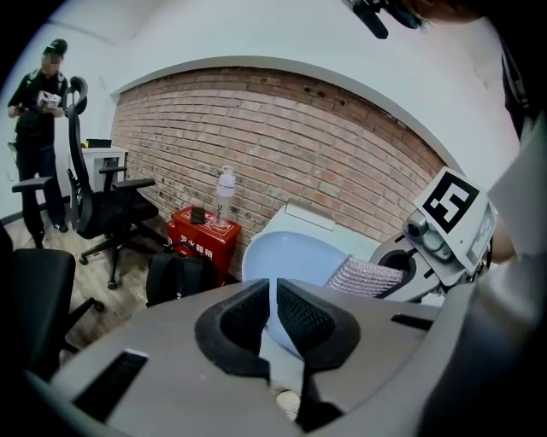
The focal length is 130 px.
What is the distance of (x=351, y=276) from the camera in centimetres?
11.6

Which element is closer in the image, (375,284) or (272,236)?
(375,284)

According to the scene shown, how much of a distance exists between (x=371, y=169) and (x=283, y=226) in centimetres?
58.6

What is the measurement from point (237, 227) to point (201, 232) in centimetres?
20.7

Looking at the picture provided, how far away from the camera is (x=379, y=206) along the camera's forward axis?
616 mm

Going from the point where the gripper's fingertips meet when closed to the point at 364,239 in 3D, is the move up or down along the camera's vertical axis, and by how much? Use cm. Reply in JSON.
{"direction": "down", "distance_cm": 7.2}

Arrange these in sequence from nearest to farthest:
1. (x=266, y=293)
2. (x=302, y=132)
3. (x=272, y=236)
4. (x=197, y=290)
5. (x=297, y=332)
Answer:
(x=297, y=332)
(x=266, y=293)
(x=272, y=236)
(x=197, y=290)
(x=302, y=132)

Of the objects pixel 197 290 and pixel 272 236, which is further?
pixel 197 290

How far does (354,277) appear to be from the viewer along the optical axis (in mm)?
116

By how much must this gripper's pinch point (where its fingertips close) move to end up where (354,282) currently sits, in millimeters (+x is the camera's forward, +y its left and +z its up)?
(6, -79, -19)

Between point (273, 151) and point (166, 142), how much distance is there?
822 millimetres

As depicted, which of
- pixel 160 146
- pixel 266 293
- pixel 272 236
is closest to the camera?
pixel 266 293

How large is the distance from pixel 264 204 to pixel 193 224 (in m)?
0.398

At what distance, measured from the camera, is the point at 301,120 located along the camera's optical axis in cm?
56.9

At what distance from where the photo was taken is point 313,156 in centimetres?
61.3

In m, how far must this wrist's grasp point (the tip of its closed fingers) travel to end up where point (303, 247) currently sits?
0.183

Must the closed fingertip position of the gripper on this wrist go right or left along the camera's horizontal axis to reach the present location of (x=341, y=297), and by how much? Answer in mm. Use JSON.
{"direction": "right", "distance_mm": 32}

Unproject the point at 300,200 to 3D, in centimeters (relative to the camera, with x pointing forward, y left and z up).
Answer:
(68.4, -14.8, 8.8)

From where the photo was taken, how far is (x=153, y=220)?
0.938 meters

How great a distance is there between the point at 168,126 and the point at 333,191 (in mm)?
1210

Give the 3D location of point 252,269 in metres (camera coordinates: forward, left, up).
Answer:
(0.174, 0.029, -0.075)

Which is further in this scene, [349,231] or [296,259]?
[349,231]

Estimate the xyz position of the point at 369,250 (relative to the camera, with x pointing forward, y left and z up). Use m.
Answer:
(0.509, -0.450, -0.160)

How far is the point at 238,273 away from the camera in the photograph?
2.959 ft

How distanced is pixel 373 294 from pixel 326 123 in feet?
2.414

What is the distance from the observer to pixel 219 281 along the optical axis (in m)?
0.739

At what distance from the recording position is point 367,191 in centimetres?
60.9
